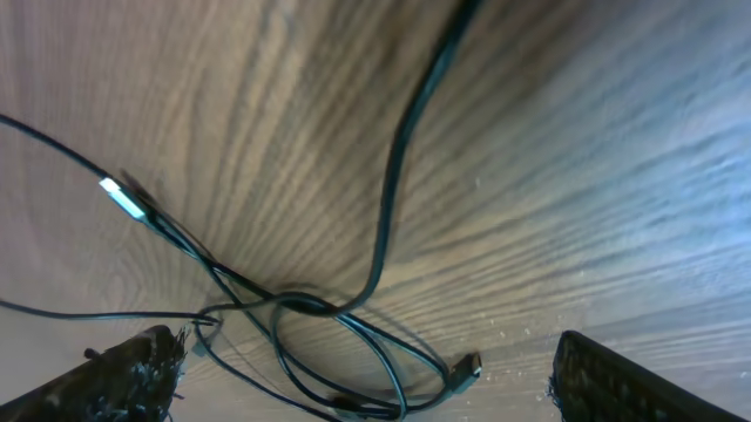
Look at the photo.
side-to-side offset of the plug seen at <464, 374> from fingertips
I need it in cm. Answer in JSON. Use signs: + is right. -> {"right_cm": 5.1}
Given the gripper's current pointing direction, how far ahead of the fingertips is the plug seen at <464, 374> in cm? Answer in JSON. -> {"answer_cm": 8.4}
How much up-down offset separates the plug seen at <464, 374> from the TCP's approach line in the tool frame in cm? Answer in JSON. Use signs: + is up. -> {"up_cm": -10.2}
